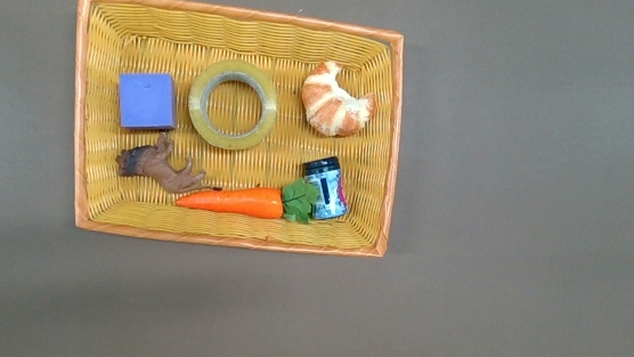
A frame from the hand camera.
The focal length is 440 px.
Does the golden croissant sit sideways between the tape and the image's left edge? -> No.
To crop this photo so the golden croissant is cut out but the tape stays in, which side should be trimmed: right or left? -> Right.
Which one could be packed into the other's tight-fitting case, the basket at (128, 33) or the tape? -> The tape.
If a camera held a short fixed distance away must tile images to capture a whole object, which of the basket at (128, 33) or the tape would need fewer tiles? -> The tape.
